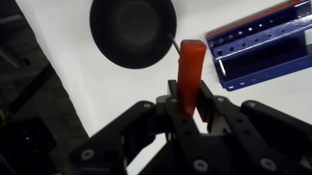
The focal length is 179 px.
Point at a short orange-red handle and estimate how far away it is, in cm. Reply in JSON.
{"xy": [192, 65], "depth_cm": 14.0}
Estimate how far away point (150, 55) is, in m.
0.418
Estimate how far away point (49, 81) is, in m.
1.615
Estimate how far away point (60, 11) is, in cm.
44.7
